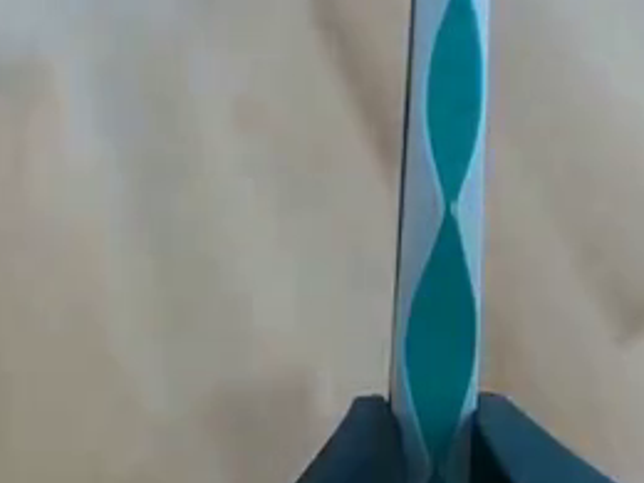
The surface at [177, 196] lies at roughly 236 mm from the camera.
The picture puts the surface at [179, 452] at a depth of 199 mm.
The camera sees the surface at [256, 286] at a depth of 222 mm.
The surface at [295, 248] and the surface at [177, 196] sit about 38 mm from each other.
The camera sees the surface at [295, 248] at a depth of 228 mm.
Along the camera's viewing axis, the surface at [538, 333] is 216 mm out.
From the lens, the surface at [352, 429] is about 93 mm away.
